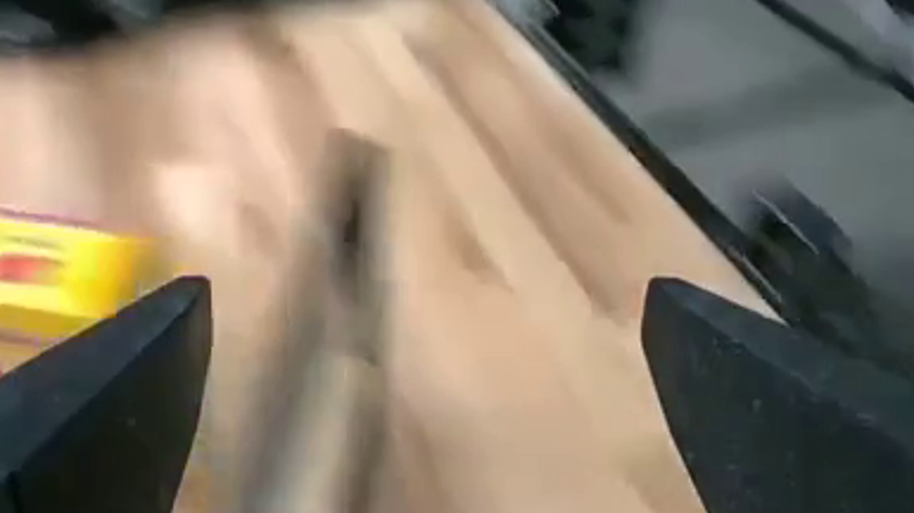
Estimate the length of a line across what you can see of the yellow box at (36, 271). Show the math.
Physical size ~ 4.9 cm
Endpoints: (31, 342), (40, 221)
Apparent size = sqrt((40 - 31)**2 + (342 - 221)**2) = 121 px
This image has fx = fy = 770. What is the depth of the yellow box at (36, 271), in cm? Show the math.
Depth = focal length * physical size / apparent size = 770 * 4.9 / 121 = 31.2 cm
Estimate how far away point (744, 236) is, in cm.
47.6
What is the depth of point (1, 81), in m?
0.636
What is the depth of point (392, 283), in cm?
46.3
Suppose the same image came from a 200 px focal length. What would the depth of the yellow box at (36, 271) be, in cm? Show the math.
Depth = focal length * physical size / apparent size = 200 * 4.9 / 121 = 8.1 cm
